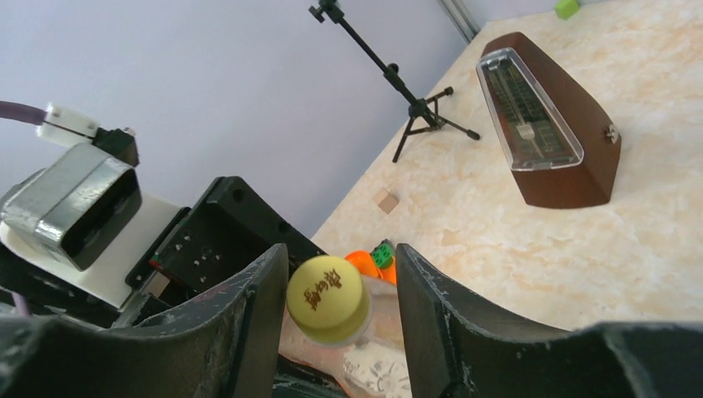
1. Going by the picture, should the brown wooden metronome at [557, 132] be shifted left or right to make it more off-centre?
right
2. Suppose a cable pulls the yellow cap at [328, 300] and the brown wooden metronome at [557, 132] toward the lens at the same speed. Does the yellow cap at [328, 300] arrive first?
yes
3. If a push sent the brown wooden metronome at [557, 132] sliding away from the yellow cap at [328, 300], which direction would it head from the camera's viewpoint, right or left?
right
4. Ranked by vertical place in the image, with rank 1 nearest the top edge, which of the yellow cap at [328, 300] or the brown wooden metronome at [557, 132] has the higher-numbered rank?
the yellow cap
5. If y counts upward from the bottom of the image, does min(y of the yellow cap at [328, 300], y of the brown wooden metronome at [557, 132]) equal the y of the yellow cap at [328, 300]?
yes
